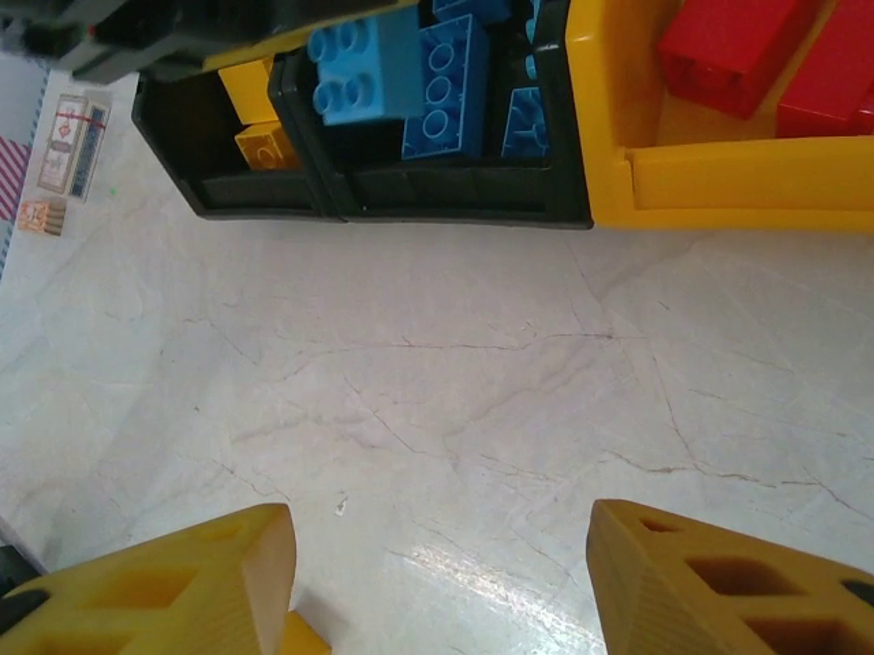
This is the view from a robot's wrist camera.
On the wrist cam picture, the red lego @ <724, 48> is away from where the fingers aim, vertically, by 7.8 centimetres up.
To line up on the yellow-orange bin @ <672, 163>, the camera view shows the gripper should go up.
The approach depth from the fingertips to the red lego @ <724, 48> is about 12.4 centimetres.
The gripper-frame move from the fingertips to the blue lego @ <369, 64> is 2.0 centimetres left, 7.3 centimetres up and 11.2 centimetres forward.
Lining up the fingers on the yellow lego @ <265, 146> means moving them 9.7 centimetres left and 3.1 centimetres up.
The axial distance from the jaws to the yellow-orange bin @ <672, 163> is 10.0 centimetres.
